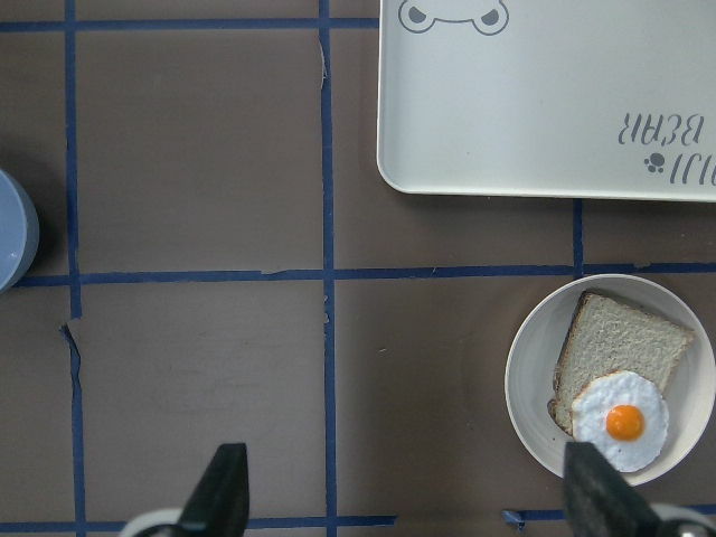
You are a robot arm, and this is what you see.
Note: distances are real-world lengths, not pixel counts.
Query: Please estimate how far the point at (599, 507) lies from the point at (586, 285). Reply in plain English.
Result: About 39.2 centimetres.
Query: Compute the depth of the point at (586, 285) in camera coordinates. Reply in plain English.
Result: Depth: 48.2 centimetres.
Query: Determine whether the point at (502, 517) is positioned at a distance of less than 30 centimetres from the camera. Reply YES or NO.
Result: NO.
